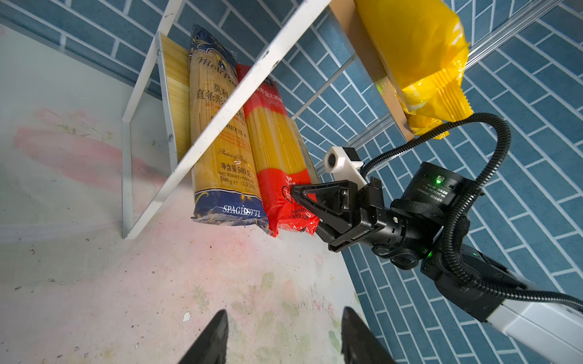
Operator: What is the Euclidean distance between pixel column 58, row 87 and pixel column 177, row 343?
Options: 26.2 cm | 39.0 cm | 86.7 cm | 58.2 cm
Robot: 39.0 cm
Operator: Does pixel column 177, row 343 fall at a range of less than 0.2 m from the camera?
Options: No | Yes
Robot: No
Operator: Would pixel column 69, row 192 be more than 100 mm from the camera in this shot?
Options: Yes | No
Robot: Yes
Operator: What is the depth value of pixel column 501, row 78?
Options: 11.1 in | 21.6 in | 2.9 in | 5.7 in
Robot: 21.6 in
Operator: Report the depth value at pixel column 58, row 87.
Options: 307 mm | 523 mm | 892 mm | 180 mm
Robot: 307 mm
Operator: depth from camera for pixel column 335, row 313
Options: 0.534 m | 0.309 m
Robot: 0.534 m
